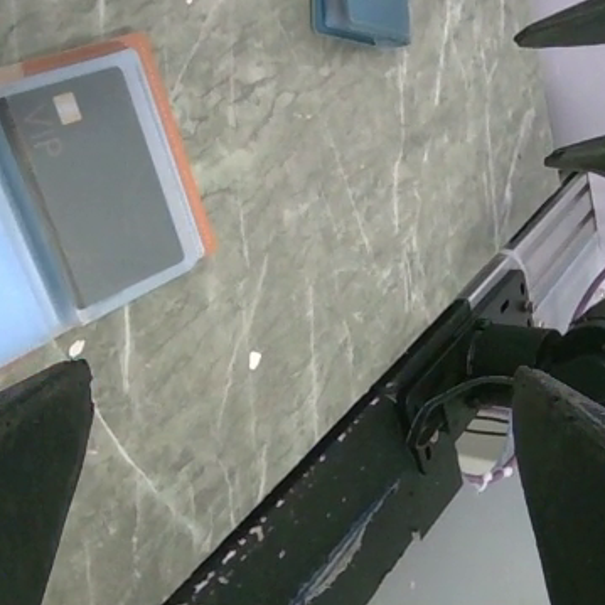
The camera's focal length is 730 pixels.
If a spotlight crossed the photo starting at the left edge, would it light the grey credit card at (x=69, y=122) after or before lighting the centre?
before
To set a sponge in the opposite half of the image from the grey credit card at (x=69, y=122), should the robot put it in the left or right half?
right
